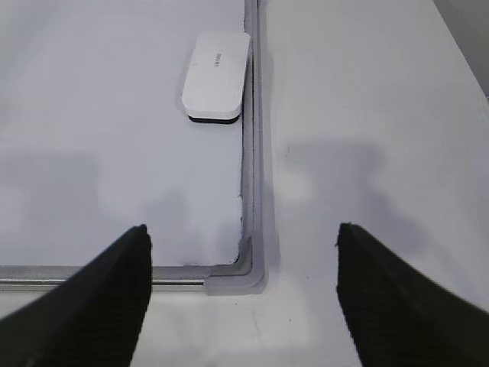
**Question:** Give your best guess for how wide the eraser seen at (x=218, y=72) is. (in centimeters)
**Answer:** 6.3 cm or so.

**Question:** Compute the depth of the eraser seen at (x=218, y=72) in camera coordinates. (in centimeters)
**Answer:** The eraser seen at (x=218, y=72) sits about 40.3 cm away.

